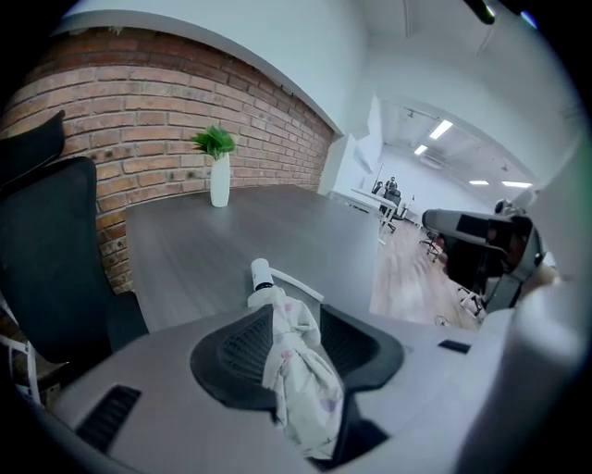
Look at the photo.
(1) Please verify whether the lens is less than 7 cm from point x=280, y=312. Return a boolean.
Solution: false
